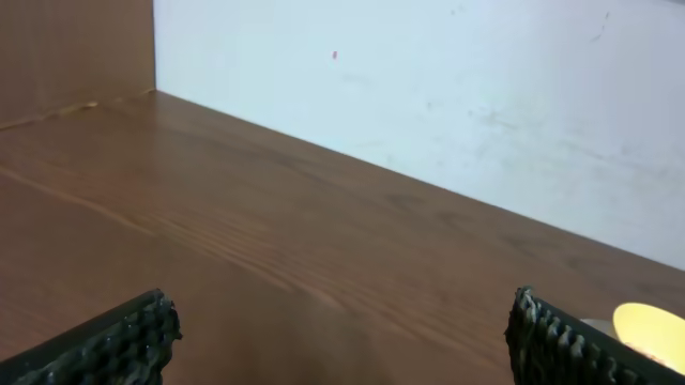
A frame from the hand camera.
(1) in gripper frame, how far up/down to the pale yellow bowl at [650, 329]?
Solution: Shift 0.188 meters down.
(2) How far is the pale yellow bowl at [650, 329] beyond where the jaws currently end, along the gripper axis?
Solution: 0.166 meters along the approach axis.
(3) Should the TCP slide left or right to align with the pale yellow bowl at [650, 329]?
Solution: right
